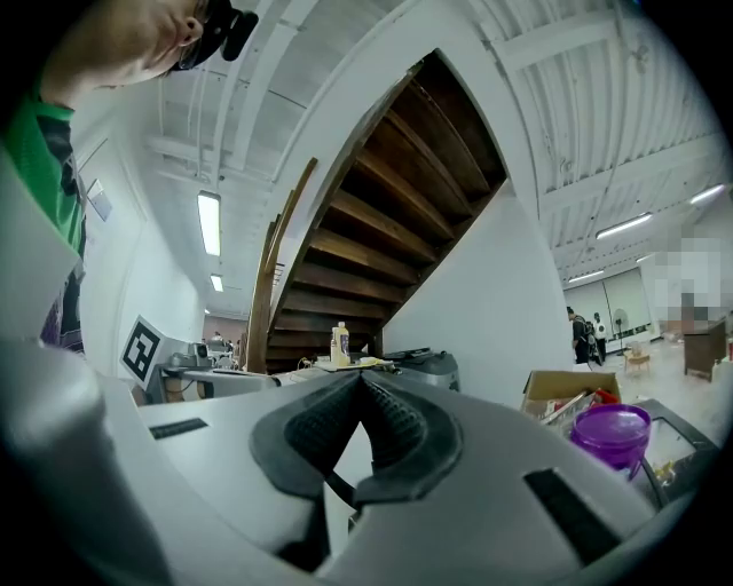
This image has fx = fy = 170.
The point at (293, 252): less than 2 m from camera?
yep
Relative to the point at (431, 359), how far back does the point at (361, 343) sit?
1.058 m
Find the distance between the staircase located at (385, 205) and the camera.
1.122 m
